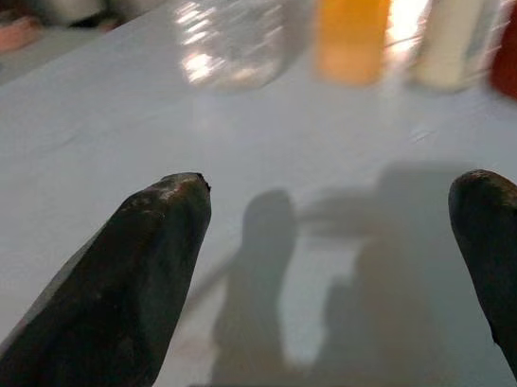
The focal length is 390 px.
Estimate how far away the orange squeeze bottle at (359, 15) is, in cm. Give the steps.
Actual size ≈ 4.3 cm
Opposite edges: (317, 13), (390, 17)
Size in pixels = √((390 - 317)² + (17 - 13)²) = 73 px
Distance = focal length · actual size / size in pixels = 390 · 4.3 / 73 = 23.0 cm
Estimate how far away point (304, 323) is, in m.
0.126
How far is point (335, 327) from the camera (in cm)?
12.6
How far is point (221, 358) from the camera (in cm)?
11.8
